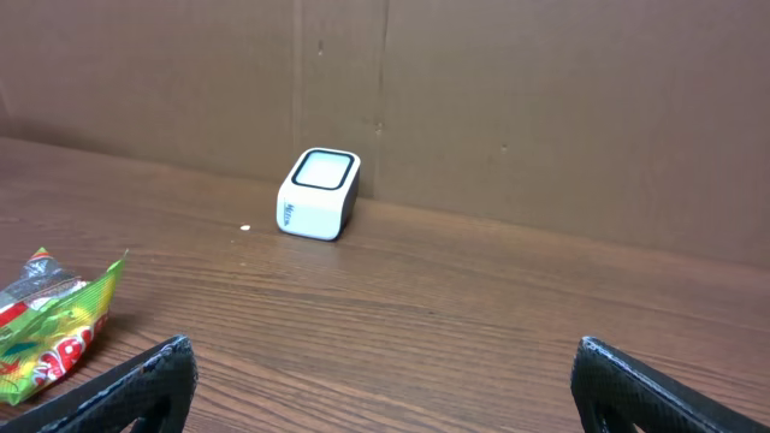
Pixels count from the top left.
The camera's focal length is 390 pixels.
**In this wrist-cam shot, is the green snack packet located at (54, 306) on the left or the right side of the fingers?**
Hmm, left.

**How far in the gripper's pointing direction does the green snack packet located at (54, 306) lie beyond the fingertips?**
It's 16.1 cm.

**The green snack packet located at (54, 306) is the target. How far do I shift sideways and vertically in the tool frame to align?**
Move 24.5 cm left and 11.0 cm down.

